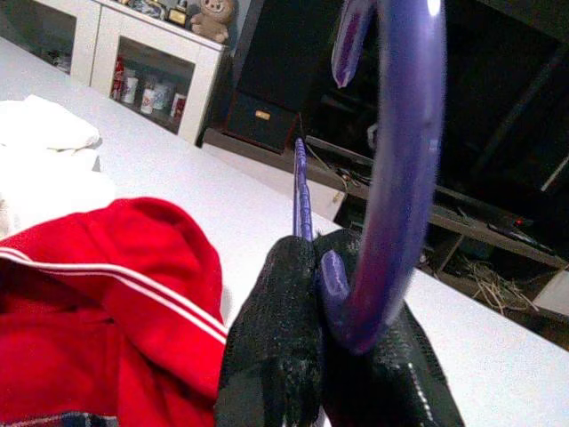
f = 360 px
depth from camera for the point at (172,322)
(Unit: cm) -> 20.2 cm
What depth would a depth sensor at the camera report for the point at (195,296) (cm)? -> 24.9 cm
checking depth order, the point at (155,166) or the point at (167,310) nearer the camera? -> the point at (167,310)
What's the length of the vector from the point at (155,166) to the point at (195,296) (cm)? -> 35.4 cm
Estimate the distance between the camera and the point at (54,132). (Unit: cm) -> 47.3 cm
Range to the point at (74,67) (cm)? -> 116.6 cm
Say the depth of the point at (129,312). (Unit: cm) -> 20.2 cm
